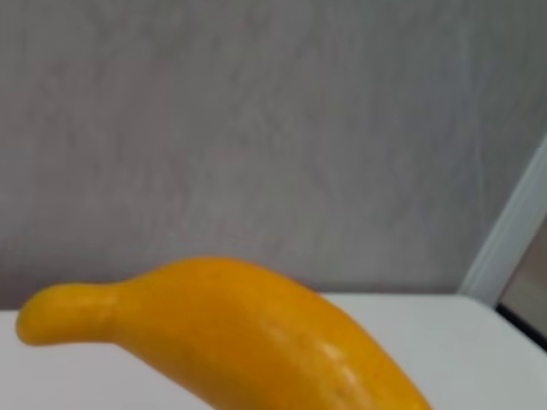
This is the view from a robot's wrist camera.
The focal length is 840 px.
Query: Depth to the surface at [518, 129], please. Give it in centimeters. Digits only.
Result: 73.2
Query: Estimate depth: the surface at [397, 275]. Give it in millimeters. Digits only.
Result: 772
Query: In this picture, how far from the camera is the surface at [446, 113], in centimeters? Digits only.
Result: 67.8
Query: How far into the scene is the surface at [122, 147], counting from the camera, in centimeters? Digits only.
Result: 54.0
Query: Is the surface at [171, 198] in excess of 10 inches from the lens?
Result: yep
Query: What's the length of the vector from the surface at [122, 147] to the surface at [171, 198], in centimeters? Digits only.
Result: 6.5
